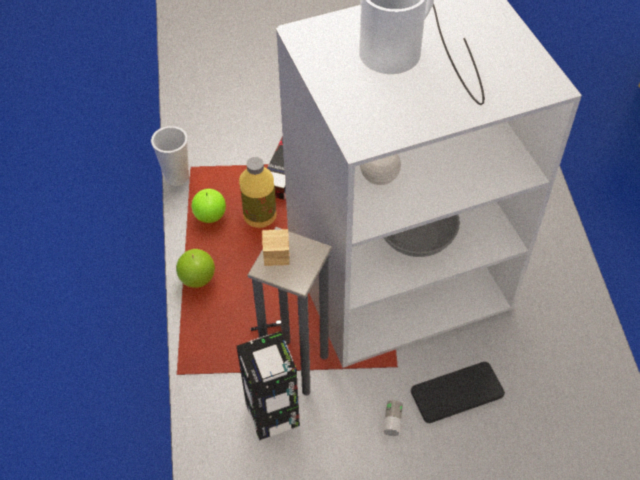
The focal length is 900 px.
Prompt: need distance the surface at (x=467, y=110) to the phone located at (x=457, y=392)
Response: 0.52 meters

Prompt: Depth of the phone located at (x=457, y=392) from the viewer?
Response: 1.44 meters

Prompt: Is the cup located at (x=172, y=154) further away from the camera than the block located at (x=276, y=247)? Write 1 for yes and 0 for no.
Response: 1

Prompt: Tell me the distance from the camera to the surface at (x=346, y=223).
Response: 1.16 meters

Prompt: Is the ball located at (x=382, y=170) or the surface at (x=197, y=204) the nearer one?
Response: the ball located at (x=382, y=170)

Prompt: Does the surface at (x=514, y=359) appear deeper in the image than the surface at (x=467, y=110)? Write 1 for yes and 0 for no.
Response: 1

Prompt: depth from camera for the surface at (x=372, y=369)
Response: 1.48 meters

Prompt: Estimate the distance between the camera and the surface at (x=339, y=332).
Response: 1.42 meters

